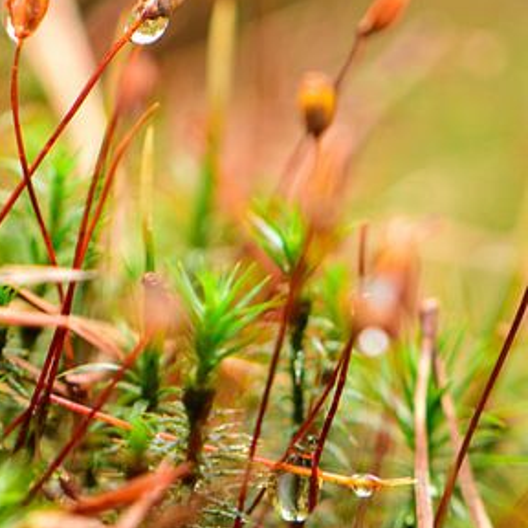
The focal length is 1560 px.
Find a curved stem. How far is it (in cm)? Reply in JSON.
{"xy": [26, 164], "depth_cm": 9.6}
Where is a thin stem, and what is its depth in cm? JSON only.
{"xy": [264, 402], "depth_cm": 9.2}
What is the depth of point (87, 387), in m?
0.10
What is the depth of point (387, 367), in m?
0.11
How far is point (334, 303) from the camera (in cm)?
10.8
